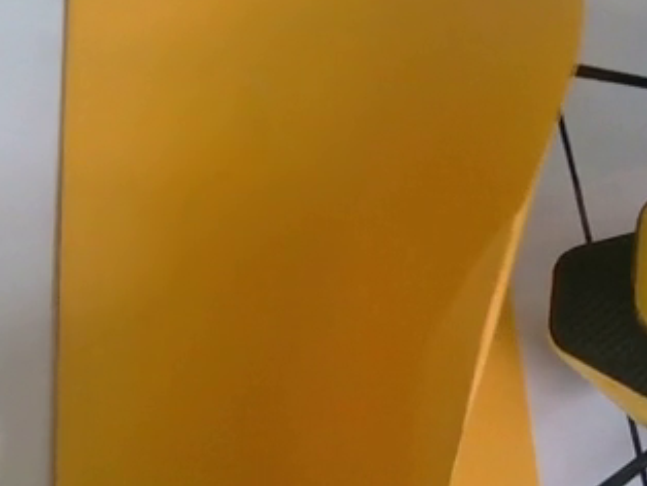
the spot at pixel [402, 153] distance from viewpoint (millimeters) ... 141
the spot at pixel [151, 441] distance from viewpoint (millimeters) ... 100
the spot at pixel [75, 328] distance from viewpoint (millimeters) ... 97
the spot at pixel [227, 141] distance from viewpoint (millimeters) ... 119
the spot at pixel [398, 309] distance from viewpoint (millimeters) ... 135
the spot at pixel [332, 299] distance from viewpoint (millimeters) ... 125
